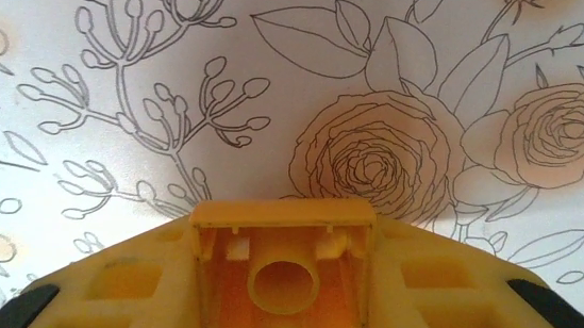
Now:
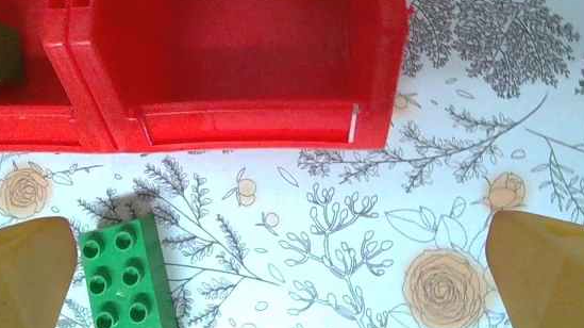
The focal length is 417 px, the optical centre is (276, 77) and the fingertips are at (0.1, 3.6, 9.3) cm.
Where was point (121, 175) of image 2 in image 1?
out of view
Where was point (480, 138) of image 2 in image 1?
out of view
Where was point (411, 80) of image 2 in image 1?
out of view
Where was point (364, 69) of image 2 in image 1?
out of view
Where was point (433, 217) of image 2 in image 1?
[366, 24]
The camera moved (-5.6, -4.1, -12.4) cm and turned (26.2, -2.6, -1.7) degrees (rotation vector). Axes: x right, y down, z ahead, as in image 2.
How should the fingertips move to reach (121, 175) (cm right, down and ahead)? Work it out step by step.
Same point in image 1: out of view, so can't triangulate
Depth ≈ 21.9 cm
Right of the camera = (x − centre x) × depth ÷ focal length = (121 − 276) × 21.9 ÷ 417 = -8.1 cm
Down from the camera = (y − centre y) × depth ÷ focal length = (175 − 77) × 21.9 ÷ 417 = 5.1 cm
From the fingertips = (right, down, depth) − fingertips = (-8.1, 5.1, 21.9) − (0.1, 3.6, 9.3) = (-8.2, 1.5, 12.6) cm
Between the fingers? no
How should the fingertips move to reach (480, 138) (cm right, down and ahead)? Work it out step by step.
Same point in image 1: out of view, so can't triangulate
Depth ≈ 20.9 cm
Right of the camera = (x − centre x) × depth ÷ focal length = (480 − 276) × 20.9 ÷ 417 = 10.2 cm
Down from the camera = (y − centre y) × depth ÷ focal length = (138 − 77) × 20.9 ÷ 417 = 3.1 cm
From the fingertips = (right, down, depth) − fingertips = (10.2, 3.1, 20.9) − (0.1, 3.6, 9.3) = (10.1, -0.5, 11.6) cm
Between the fingers? no
